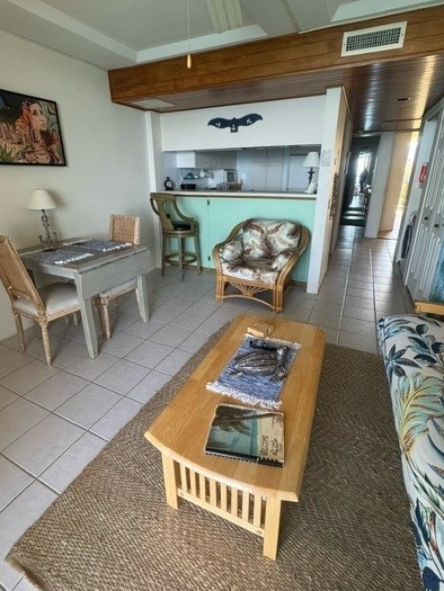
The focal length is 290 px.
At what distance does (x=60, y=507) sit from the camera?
4.25 ft

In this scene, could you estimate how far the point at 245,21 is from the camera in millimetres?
2204

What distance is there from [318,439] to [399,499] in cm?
39

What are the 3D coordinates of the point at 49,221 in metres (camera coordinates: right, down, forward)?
(-1.67, -0.72, 2.72)

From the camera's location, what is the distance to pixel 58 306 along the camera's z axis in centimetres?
213

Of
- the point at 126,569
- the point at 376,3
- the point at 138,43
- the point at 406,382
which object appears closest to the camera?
the point at 126,569

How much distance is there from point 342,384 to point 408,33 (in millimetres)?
2497

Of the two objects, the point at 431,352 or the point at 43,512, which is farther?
the point at 431,352

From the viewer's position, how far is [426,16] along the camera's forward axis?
1.93 meters

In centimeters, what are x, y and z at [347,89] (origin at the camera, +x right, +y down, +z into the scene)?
(128, -212, 290)

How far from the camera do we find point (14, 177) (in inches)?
93.7

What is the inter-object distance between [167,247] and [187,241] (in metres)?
0.35

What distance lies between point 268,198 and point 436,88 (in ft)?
6.42

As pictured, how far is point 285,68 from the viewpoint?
93.4 inches

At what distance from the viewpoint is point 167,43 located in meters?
2.65

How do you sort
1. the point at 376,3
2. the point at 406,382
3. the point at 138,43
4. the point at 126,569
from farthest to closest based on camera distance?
the point at 138,43
the point at 376,3
the point at 406,382
the point at 126,569

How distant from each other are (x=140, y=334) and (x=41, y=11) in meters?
2.56

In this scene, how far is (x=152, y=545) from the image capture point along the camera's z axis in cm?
118

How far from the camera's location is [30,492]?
1.36 meters

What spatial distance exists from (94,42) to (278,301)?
288 centimetres

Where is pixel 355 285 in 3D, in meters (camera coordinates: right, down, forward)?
(1.69, -0.15, 3.77)

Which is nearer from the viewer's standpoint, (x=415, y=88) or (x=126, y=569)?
(x=126, y=569)

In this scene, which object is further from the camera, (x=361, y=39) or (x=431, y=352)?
(x=361, y=39)
